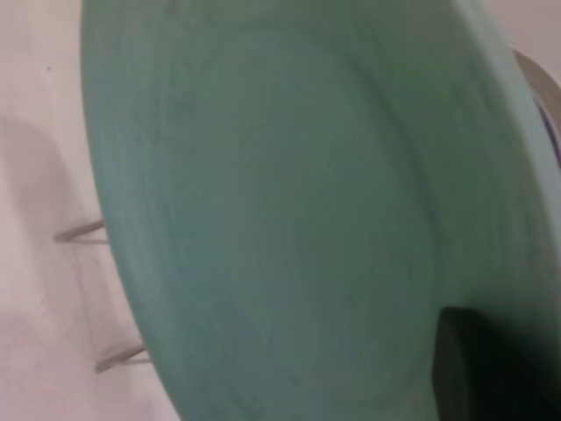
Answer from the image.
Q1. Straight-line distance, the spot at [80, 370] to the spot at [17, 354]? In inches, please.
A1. 1.5

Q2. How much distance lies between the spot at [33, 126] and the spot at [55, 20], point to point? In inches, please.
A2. 2.9

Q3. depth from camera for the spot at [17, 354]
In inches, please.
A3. 12.2

